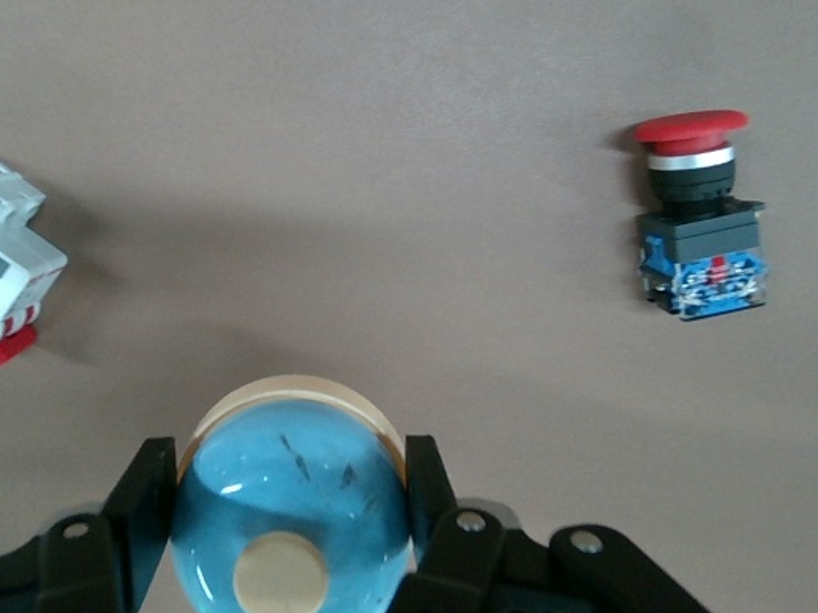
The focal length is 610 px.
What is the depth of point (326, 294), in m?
0.265
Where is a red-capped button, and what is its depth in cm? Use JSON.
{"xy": [692, 131], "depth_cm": 21.9}
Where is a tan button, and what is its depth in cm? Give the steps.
Location: (281, 574)
Edges: (234, 575), (327, 575)
Apparent span = 327 - 234 = 93 px
Physical span ≈ 2.0 cm
Depth = focal length * physical span / apparent span = 610 * 2.0 / 93 = 13.1 cm
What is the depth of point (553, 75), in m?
0.249
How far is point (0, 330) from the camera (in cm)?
23.2
